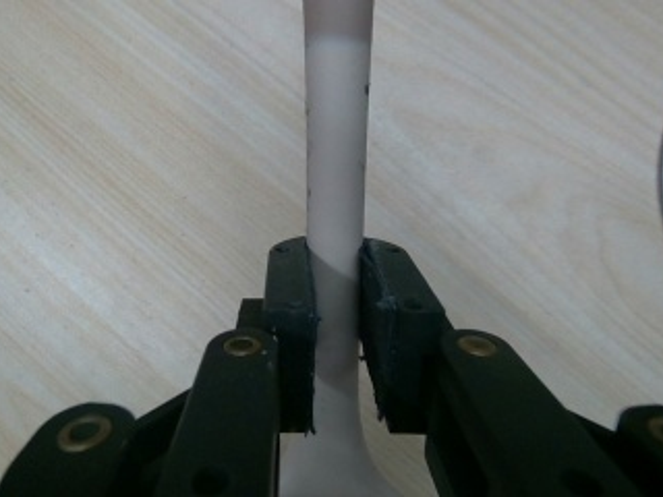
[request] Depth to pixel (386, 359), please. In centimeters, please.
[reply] 8.0
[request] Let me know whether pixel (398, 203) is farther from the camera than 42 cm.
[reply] no
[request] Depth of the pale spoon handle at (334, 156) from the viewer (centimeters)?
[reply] 9.0
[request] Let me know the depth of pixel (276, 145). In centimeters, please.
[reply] 17.8
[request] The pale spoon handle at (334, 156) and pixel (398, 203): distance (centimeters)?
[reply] 9.0
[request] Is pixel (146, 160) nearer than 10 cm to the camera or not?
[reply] no
